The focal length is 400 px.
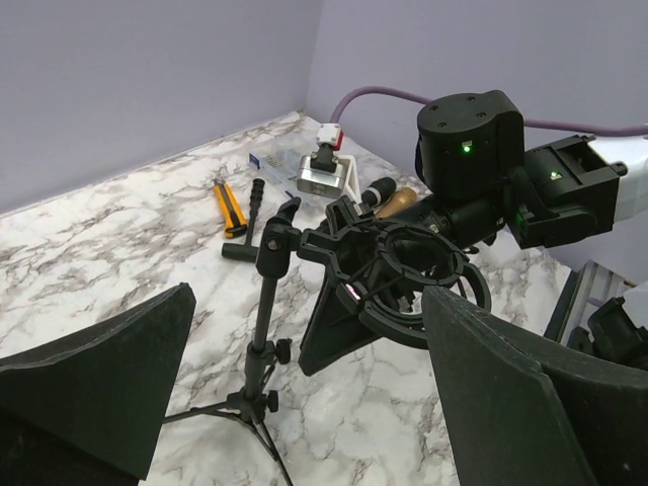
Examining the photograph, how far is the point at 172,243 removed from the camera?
0.599 meters

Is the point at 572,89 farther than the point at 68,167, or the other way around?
the point at 572,89

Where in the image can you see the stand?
(265, 305)

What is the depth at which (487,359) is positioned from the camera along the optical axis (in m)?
0.093

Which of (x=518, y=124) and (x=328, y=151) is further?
(x=328, y=151)

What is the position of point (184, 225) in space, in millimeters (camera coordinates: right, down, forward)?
(-227, -36, 633)

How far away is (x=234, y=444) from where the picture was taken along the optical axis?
1.365ft

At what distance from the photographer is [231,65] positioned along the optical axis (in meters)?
0.763

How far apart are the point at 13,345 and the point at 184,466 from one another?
244 mm

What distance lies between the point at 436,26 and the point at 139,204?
0.629 metres

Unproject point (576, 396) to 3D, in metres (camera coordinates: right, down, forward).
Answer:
(0.039, 0.023, 0.061)

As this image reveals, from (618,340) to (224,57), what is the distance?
766mm

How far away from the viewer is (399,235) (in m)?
0.255

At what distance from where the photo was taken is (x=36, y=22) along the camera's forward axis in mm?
487

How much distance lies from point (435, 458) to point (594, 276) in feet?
1.734

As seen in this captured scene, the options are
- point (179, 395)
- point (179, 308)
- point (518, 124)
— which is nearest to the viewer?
point (179, 308)

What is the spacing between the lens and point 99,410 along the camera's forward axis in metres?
0.087

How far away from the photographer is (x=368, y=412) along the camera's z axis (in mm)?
472
